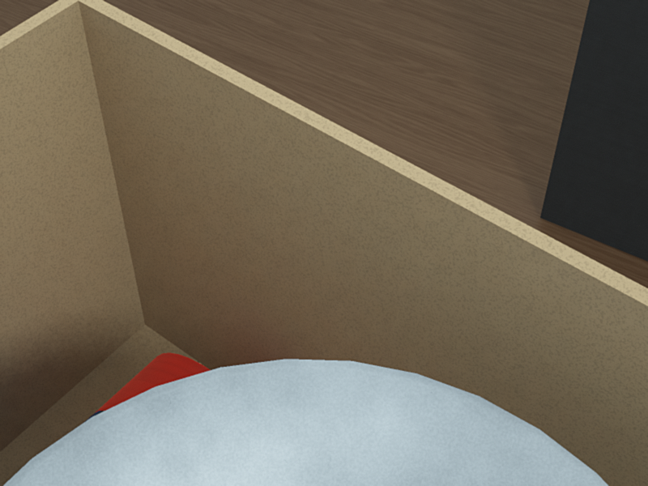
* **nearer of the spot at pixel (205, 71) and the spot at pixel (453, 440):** spot at pixel (453, 440)
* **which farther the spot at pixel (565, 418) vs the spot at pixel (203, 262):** spot at pixel (203, 262)
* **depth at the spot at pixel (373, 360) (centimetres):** 44.9
